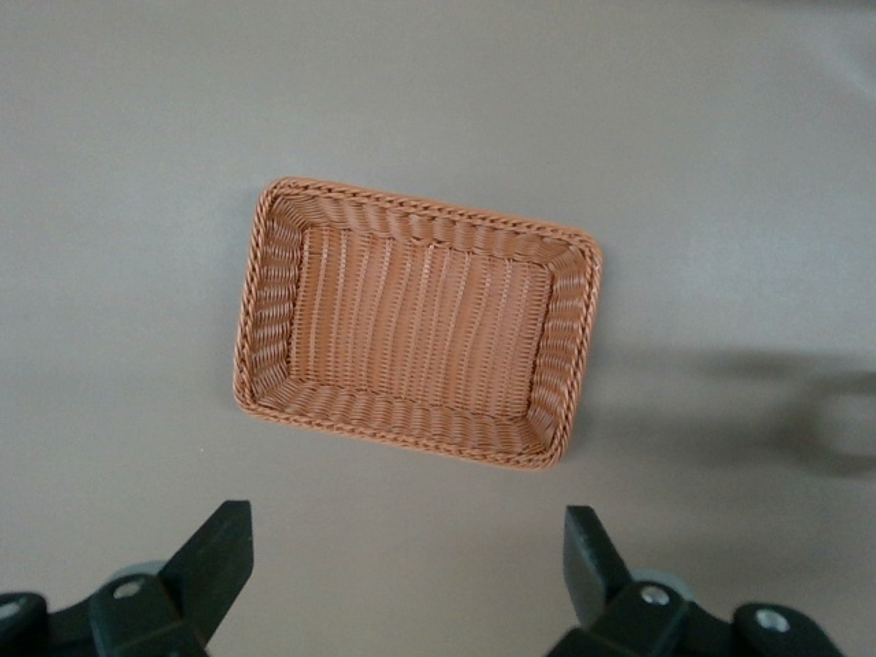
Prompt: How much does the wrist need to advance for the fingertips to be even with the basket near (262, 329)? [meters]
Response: 0.392 meters forward.

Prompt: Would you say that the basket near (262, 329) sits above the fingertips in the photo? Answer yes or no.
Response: Yes.

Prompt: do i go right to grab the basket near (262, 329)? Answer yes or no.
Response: no

